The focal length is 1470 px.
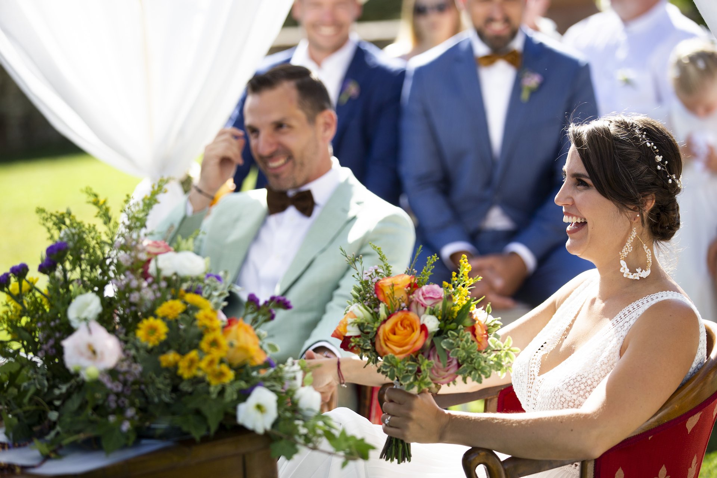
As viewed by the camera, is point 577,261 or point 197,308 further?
point 577,261

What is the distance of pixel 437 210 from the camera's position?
8.37 meters

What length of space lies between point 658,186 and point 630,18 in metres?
5.63

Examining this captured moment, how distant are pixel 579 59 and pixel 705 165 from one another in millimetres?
1222

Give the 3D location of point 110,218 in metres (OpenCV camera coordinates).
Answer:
(-0.60, -0.05, 3.56)

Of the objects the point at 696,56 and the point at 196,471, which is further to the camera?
the point at 696,56

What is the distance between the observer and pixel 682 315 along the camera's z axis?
3973 millimetres

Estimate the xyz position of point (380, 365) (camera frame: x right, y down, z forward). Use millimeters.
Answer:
(58, 329, 3830)

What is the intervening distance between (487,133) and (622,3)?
172 centimetres

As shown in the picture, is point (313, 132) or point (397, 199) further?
point (397, 199)

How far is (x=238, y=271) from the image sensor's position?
652cm

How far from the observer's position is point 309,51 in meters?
9.52

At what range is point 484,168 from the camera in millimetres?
8398

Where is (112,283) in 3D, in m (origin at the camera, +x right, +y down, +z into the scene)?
(-0.59, 0.11, 3.53)

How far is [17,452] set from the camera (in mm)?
3400

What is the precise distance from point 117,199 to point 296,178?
15.7 metres

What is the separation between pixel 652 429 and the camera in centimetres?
388

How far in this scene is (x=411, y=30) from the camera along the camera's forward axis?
1334 cm

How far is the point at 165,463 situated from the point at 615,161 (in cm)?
164

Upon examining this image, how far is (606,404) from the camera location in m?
3.79

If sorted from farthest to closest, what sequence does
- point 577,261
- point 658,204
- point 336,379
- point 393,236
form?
point 577,261 > point 393,236 > point 336,379 > point 658,204

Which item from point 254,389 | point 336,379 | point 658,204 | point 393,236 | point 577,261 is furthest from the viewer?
point 577,261

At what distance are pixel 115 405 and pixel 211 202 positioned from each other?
3869 millimetres
